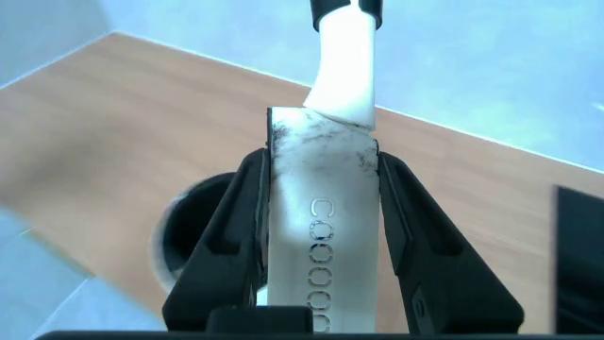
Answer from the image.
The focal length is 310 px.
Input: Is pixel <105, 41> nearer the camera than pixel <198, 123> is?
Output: Nope
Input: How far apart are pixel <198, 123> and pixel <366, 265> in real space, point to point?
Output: 71.5 cm
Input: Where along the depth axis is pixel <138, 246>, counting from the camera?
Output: 53.3 cm
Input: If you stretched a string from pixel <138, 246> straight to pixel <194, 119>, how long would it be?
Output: 35.2 cm
